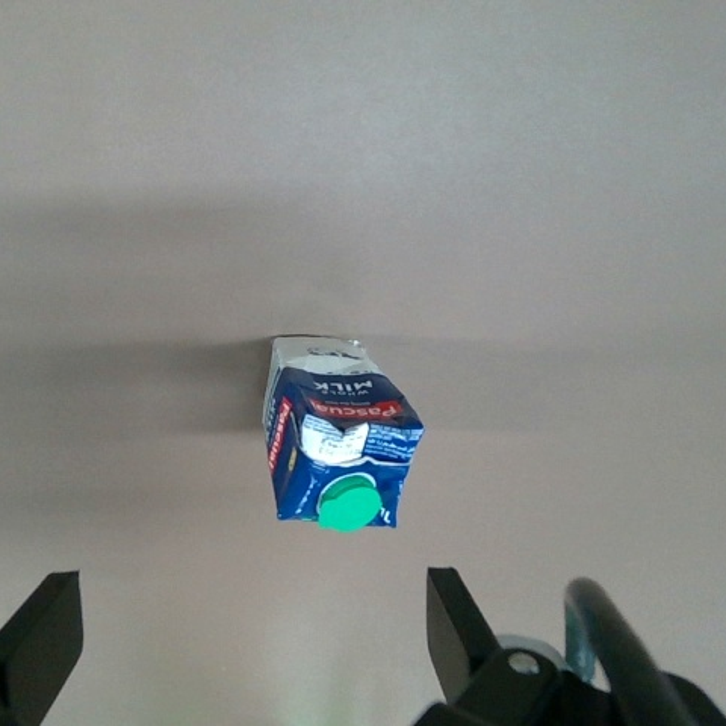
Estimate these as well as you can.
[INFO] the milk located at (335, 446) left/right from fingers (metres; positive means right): 0.033
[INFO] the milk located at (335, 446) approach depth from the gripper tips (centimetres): 13.1
